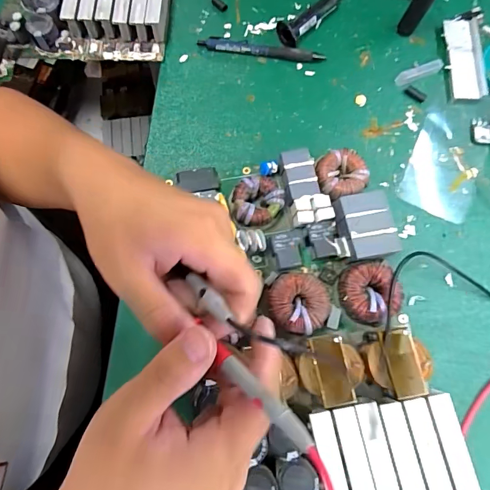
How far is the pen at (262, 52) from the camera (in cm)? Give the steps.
Edge pixels: (197, 41), (325, 59)
Physical size across the view ~ 14.3 cm
Size in pixels = sqrt((325 - 197)**2 + (59 - 41)**2) = 129 px
Focal length ~ 400 px
Depth = focal length * physical size / size in pixels = 400 * 14.3 / 129 = 44.3 cm
